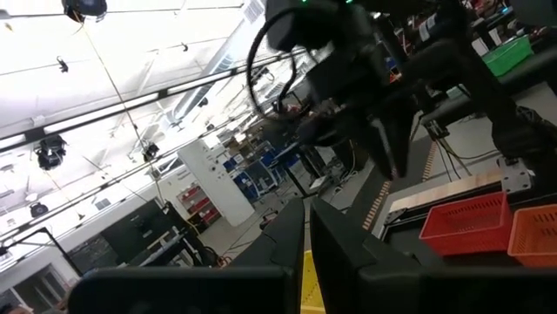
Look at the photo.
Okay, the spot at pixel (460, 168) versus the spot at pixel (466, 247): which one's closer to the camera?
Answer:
spot at pixel (466, 247)
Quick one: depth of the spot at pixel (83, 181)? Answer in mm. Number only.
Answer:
4159
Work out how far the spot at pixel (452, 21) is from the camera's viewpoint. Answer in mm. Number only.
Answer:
456
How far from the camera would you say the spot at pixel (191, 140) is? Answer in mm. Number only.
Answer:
5022
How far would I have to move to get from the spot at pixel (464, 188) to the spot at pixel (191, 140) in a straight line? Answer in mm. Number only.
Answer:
4783
